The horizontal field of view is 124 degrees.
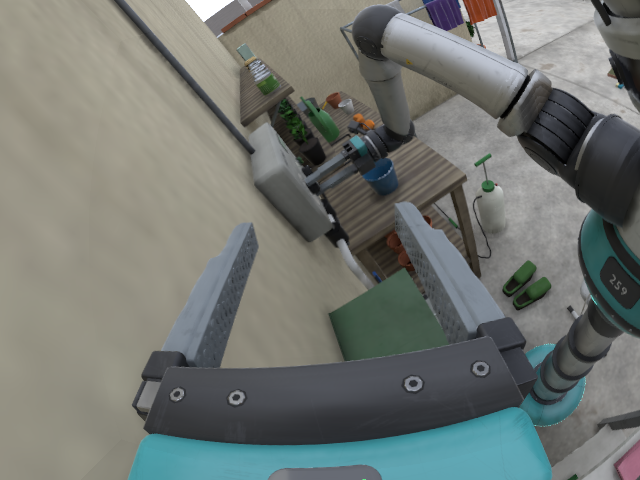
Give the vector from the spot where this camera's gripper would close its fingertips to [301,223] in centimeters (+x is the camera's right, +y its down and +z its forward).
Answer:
(-4.1, -2.6, 44.9)

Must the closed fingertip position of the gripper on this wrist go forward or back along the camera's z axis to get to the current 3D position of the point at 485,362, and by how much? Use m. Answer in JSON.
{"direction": "back", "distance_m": 0.115}

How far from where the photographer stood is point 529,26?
3.115m

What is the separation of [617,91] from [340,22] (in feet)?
9.836

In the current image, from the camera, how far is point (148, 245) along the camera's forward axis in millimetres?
194

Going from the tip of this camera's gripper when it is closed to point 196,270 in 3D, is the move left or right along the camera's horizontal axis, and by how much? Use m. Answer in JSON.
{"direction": "left", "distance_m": 0.108}

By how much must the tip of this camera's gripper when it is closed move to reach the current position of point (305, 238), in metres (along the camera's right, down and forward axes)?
(-0.034, 0.005, 0.479)

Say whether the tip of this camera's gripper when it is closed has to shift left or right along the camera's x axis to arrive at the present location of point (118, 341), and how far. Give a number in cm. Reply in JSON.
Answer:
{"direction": "left", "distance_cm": 11.1}

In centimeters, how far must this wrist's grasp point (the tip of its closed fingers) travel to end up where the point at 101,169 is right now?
17.9

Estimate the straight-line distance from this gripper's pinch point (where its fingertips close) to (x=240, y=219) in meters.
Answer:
0.249

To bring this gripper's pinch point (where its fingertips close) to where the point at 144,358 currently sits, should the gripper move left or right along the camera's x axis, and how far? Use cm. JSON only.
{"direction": "left", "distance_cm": 10.2}

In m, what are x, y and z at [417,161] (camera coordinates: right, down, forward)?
(0.460, -0.370, 1.305)

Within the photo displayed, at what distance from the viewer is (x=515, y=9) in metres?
3.741

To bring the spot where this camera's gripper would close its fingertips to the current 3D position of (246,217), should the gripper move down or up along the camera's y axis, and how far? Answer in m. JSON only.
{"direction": "up", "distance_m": 0.024}

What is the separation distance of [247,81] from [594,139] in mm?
1427

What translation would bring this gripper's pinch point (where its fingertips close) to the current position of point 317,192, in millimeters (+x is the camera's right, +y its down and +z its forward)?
(-8, -97, 483)

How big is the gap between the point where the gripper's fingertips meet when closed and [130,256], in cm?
13.2

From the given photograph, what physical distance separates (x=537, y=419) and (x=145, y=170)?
1401mm

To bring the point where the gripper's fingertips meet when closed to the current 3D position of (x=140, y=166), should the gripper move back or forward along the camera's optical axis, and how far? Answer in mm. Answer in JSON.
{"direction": "forward", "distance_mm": 66}

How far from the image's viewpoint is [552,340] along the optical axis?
120.0 centimetres
